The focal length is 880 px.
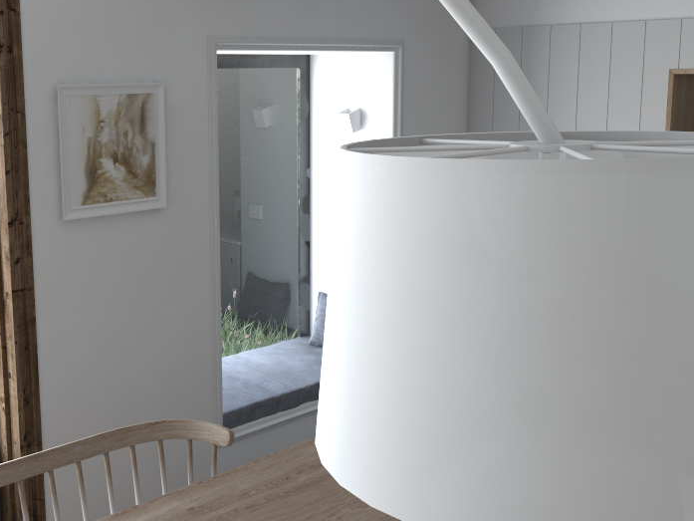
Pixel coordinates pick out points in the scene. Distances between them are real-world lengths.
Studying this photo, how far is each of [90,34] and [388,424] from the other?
2605mm

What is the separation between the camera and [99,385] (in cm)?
324

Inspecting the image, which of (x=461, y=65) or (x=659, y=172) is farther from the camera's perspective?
(x=461, y=65)

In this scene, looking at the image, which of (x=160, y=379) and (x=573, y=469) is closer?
(x=573, y=469)

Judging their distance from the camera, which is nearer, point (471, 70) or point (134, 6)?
point (134, 6)

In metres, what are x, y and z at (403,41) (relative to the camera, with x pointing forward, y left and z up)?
(4.13, -0.26, 1.03)

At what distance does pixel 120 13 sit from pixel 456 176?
267 cm

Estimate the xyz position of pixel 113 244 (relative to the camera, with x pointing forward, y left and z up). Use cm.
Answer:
(318, 86, 6)

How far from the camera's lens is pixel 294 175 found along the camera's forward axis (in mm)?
4575

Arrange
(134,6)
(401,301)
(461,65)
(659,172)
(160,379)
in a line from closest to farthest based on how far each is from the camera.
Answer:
1. (659,172)
2. (401,301)
3. (134,6)
4. (160,379)
5. (461,65)

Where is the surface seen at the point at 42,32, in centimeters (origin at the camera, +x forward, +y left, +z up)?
(285, 103, 77)

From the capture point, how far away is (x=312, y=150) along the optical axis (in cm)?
461

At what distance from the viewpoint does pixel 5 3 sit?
2.74 metres

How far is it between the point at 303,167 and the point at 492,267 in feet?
13.1

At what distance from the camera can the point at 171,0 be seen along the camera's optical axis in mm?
3191

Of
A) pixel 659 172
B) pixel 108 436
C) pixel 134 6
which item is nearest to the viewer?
pixel 659 172

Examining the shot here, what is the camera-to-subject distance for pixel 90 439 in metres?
2.27

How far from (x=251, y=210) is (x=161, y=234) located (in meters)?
1.11

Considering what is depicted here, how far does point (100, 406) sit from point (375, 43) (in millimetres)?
1999

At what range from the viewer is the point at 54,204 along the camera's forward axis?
9.80 ft

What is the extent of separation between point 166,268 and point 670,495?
9.40 ft

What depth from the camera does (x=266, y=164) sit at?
443 centimetres

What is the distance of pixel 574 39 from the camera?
4.09 metres
